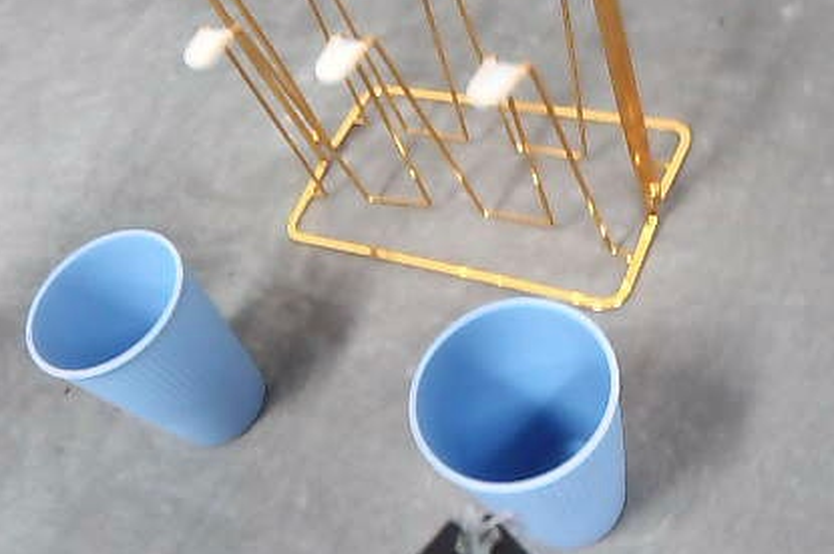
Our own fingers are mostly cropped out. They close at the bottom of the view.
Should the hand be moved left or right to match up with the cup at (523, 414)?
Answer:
right
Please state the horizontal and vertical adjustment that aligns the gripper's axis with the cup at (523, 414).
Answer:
right: 2.0 cm, then down: 9.8 cm
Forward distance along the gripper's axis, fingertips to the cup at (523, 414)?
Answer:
26.3 cm
